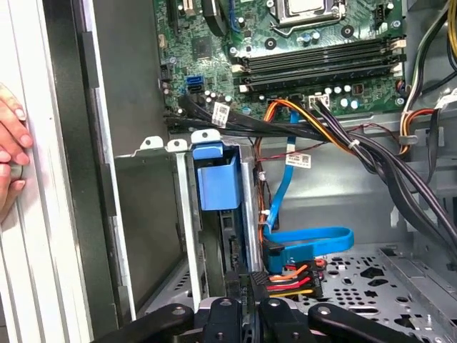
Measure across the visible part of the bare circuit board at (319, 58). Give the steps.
Actual size: about 24.1 cm
Edges: (161, 58), (405, 58)
Size in the image = 405 - 161 = 244 px
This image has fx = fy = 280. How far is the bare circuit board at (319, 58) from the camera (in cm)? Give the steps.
Depth = focal length * actual size / size in the image = 280 * 24.1 / 244 = 27.7 cm
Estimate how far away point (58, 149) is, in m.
0.37
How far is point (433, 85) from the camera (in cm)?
27.3
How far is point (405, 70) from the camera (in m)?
0.27
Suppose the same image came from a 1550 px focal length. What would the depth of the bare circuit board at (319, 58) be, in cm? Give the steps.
Depth = focal length * actual size / size in the image = 1550 * 24.1 / 244 = 153.1 cm
